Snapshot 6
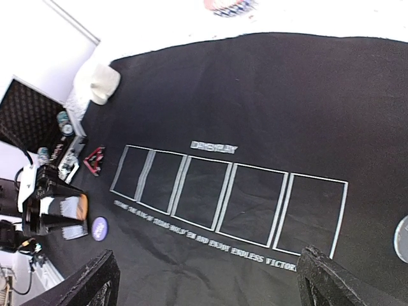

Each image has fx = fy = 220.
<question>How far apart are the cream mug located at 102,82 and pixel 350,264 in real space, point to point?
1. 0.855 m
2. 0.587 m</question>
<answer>2.</answer>
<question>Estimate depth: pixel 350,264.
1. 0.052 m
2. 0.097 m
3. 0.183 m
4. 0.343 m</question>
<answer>3.</answer>
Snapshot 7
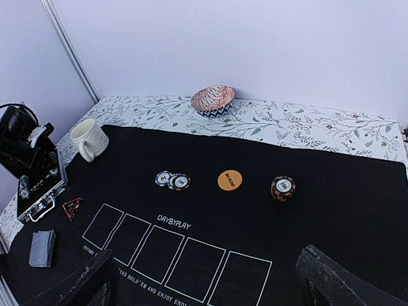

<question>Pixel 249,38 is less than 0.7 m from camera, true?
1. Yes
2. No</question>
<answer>1.</answer>
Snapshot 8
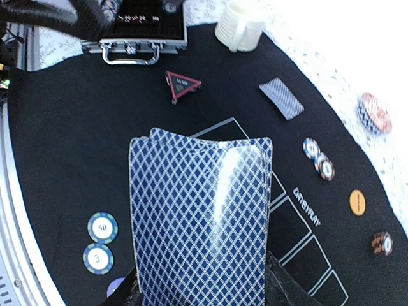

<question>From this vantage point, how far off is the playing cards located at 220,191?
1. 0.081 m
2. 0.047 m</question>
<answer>1.</answer>
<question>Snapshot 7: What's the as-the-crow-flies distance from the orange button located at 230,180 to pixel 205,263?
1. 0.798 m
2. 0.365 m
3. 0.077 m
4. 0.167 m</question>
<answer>4.</answer>
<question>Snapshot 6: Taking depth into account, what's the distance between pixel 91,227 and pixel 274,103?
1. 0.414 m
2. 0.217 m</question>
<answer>1.</answer>
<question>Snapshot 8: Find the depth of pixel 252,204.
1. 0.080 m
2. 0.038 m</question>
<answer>1.</answer>
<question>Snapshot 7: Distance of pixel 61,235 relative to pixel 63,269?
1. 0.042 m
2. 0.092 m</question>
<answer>2.</answer>
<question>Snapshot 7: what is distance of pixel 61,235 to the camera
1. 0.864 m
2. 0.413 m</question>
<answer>2.</answer>
